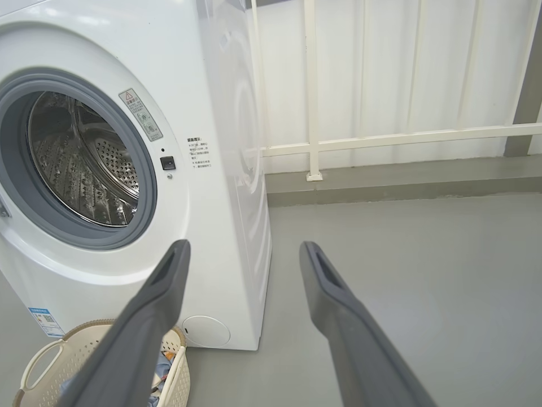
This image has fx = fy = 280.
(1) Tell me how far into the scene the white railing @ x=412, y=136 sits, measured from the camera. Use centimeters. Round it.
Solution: 114
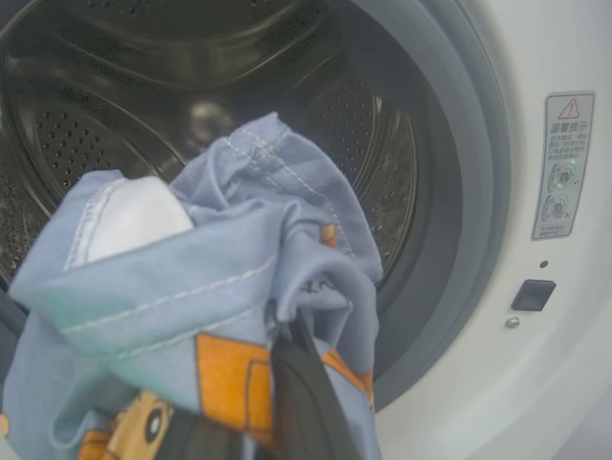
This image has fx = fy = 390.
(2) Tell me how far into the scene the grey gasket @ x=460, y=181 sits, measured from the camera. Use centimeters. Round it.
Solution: 19
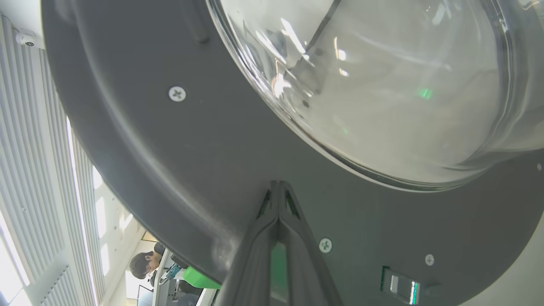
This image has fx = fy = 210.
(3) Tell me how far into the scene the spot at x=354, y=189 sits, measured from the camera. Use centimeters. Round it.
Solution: 11
